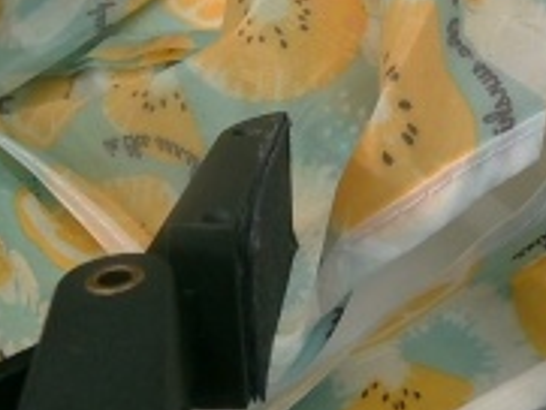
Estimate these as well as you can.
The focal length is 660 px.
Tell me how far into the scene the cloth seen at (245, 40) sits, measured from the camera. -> Roughly 14.0 cm.
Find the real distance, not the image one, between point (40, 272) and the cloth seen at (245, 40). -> It comes to 6.0 cm.
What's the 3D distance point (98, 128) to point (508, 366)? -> Around 10.3 cm, point to point.
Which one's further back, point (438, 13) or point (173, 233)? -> It's point (438, 13).
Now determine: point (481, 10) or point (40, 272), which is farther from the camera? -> Point (40, 272), by depth.
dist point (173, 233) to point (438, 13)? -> I'd say 5.4 cm.
